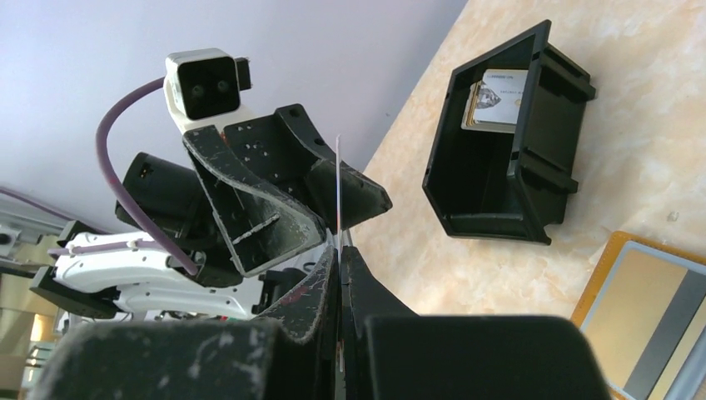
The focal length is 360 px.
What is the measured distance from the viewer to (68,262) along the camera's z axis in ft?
1.38

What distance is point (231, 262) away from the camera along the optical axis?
349mm

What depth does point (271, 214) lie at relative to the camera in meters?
0.20

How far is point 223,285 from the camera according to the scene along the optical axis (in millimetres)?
381

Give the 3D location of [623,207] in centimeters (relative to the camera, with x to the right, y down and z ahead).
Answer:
(20.4, 0.4, 26.9)

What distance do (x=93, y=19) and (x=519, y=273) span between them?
694 millimetres

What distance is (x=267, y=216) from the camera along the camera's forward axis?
8.27 inches

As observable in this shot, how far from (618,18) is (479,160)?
175 millimetres

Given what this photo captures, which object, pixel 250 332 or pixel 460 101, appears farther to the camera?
pixel 460 101

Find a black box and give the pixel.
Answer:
[499,178]

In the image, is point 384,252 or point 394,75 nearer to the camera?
point 384,252

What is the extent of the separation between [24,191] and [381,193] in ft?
2.65

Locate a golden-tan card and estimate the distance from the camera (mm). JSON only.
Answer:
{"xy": [636, 307], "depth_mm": 233}

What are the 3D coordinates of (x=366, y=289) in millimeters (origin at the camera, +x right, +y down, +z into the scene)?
(4, 23, 95)

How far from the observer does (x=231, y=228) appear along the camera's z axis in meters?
0.23

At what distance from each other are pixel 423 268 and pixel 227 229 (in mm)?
297

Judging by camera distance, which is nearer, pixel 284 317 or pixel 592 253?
pixel 284 317

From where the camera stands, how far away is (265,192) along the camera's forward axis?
19.8 cm

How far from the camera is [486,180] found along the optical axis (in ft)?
1.31
